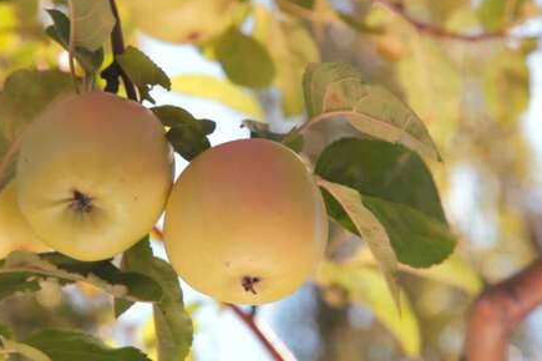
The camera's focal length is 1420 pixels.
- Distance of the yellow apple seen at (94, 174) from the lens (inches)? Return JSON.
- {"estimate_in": 21.7}
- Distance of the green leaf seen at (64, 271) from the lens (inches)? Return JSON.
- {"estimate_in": 23.6}
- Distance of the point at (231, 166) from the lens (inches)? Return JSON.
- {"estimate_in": 21.9}
